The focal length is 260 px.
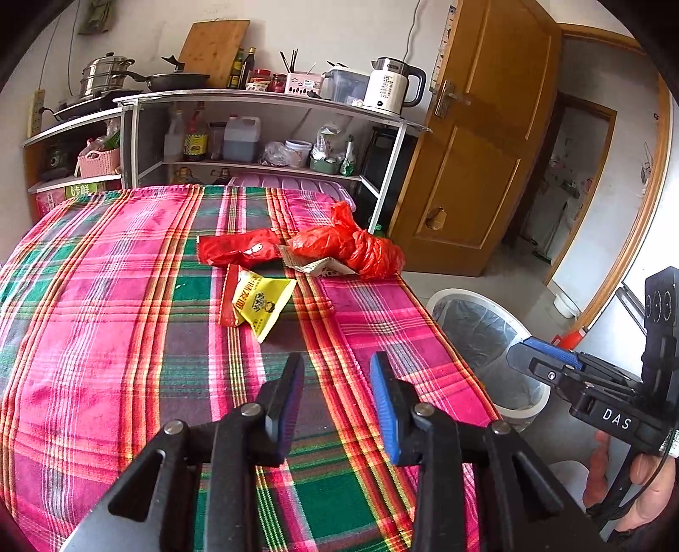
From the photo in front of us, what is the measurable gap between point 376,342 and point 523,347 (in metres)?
0.121

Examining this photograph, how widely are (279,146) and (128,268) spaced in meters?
1.029

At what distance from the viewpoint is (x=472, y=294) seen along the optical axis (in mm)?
409

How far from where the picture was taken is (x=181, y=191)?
37.6 cm

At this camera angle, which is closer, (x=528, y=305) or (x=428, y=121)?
(x=428, y=121)

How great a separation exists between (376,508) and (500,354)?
1.302 feet

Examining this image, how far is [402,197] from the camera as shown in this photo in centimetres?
108.5

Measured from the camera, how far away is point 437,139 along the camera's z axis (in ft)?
2.993

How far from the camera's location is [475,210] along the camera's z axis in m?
1.199

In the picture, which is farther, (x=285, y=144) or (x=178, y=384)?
(x=285, y=144)

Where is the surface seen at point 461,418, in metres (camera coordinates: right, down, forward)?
(0.099, 0.099, 0.170)

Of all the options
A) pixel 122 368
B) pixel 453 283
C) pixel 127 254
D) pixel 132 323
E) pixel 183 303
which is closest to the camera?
pixel 122 368

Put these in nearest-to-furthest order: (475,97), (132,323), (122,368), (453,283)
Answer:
(122,368)
(132,323)
(475,97)
(453,283)

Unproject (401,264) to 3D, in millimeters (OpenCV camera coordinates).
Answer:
(73, -30, 280)

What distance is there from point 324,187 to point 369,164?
0.256 m

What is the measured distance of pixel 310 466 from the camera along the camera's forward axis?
0.415ft

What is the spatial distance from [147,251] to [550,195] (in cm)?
364.2

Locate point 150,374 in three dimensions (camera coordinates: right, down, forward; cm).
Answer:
(-12.7, 5.7, 14.0)

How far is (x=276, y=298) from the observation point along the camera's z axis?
19.5cm

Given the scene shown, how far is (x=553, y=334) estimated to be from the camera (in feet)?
4.224

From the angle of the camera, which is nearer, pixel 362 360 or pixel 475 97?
pixel 362 360

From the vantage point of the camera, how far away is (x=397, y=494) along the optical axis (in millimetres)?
118

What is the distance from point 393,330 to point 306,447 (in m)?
0.136
